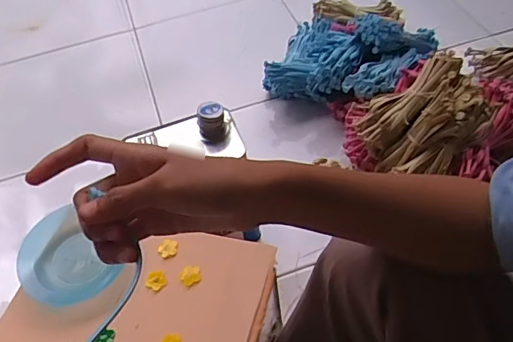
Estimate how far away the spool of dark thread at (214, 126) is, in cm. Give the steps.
Opposite edges: (212, 101), (212, 146)
Actual size ~ 6.5 cm
Apparent size = 146 - 101 = 45 px
Focal length ~ 480 px
Distance = focal length * actual size / apparent size = 480 * 6.5 / 45 = 69.3 cm
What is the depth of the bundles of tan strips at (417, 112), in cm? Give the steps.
Opposite edges: (356, 123), (488, 123)
Actual size ~ 21.9 cm
Apparent size = 488 - 356 = 132 px
Distance = focal length * actual size / apparent size = 480 * 21.9 / 132 = 79.6 cm
